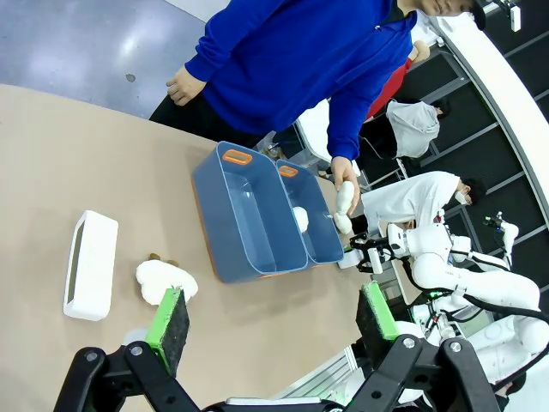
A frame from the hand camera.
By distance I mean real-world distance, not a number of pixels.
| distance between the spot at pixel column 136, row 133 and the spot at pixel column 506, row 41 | 5.346 m. |
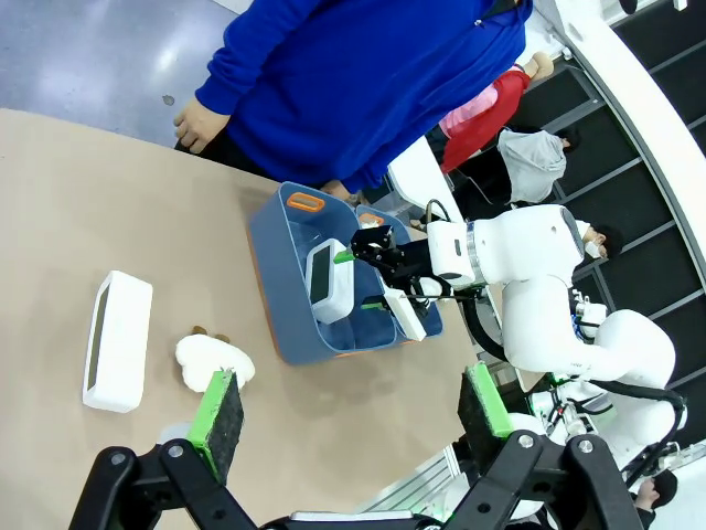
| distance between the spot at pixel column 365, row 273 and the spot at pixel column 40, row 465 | 0.582 m. |
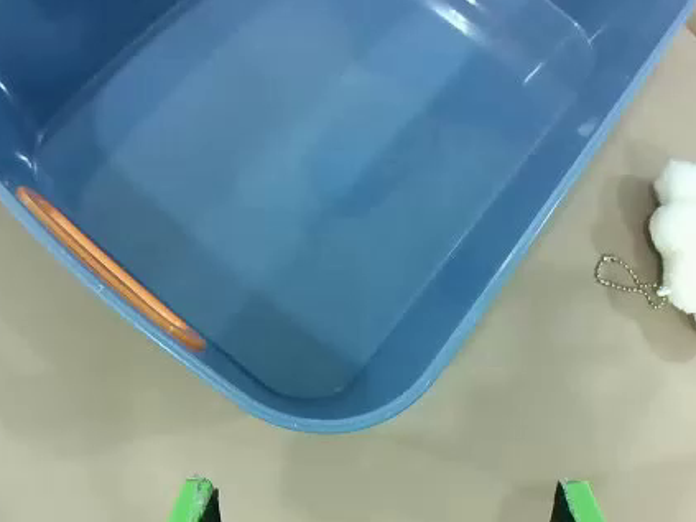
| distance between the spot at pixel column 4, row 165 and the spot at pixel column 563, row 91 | 0.257 m. |
